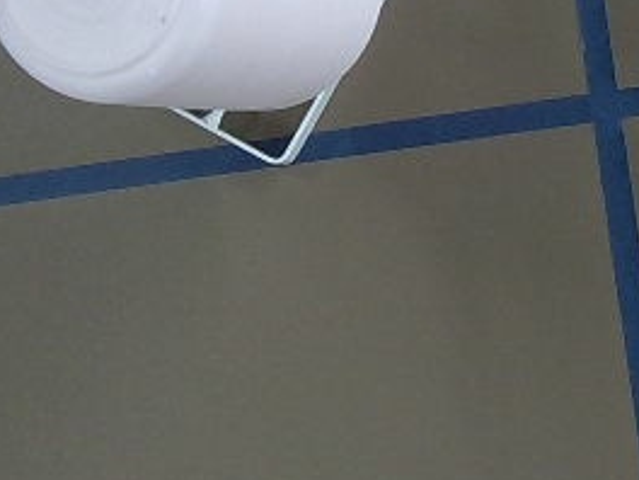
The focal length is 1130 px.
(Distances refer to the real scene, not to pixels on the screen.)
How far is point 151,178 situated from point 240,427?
9.1 cm

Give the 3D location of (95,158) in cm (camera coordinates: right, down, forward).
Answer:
(-7.7, -2.9, 40.2)

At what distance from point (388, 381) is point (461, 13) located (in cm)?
12.8

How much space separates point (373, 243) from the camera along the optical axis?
387mm

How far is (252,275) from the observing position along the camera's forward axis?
395 mm

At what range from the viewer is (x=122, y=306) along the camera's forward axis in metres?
0.403

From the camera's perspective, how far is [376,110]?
0.386m

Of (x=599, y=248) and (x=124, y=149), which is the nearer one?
(x=599, y=248)

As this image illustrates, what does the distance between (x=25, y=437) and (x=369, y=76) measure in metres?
0.172

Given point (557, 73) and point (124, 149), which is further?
point (124, 149)

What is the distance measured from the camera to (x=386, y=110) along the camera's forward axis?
0.385 m

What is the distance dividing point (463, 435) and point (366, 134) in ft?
0.352

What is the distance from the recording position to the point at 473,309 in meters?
0.383

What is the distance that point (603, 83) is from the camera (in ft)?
1.223

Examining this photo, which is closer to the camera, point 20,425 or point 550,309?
point 550,309

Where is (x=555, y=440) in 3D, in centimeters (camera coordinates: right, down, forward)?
(8.0, 6.7, 38.0)

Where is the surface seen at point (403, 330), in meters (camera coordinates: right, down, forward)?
(0.029, 0.031, 0.387)

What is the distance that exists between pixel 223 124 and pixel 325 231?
0.051 m

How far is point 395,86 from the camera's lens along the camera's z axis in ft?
1.261

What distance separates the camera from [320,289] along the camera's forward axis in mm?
391

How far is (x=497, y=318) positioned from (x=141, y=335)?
0.123 m
